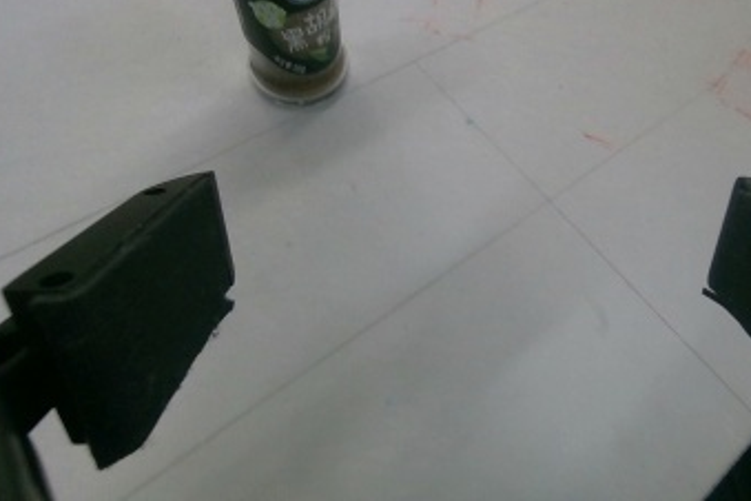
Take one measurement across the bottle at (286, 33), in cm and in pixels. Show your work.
Real span ≈ 3.4 cm
Endpoints: (246, 39), (338, 27)
Span in the image = √((338 - 246)² + (39 - 27)²) = 93 px
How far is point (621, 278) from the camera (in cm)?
18.3
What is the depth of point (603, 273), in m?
0.183
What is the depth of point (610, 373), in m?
0.165
